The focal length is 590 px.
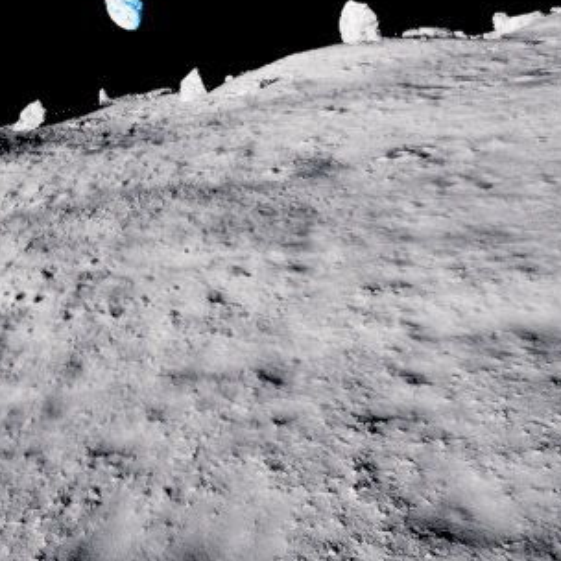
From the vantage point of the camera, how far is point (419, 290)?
35.8ft

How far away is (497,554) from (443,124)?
61.6 ft

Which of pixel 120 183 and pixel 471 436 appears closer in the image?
pixel 471 436

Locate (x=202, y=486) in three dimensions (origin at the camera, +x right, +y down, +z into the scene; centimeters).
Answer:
(-99, 260, 740)

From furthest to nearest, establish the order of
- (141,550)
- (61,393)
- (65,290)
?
(65,290) → (61,393) → (141,550)

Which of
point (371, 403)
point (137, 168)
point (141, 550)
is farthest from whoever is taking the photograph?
point (137, 168)

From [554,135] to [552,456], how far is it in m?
13.1

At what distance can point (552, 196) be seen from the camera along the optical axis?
13113 mm

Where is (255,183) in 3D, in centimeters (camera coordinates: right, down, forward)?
(-88, -344, 2118)

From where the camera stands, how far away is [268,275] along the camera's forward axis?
1352 centimetres

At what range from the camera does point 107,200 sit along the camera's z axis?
2494 centimetres

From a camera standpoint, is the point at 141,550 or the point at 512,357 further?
the point at 512,357

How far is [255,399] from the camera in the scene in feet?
29.7

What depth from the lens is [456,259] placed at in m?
11.7

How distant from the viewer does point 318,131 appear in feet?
86.1

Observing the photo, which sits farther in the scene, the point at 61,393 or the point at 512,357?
the point at 61,393

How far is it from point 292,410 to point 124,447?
2575mm

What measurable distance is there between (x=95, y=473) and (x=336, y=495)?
367 cm

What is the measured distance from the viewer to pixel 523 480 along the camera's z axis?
6.09m

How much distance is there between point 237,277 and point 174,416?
523 cm

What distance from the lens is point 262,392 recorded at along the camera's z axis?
9216 mm

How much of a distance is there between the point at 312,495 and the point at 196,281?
846 cm

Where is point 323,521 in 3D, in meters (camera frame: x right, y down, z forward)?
(0.47, 2.60, 6.29)
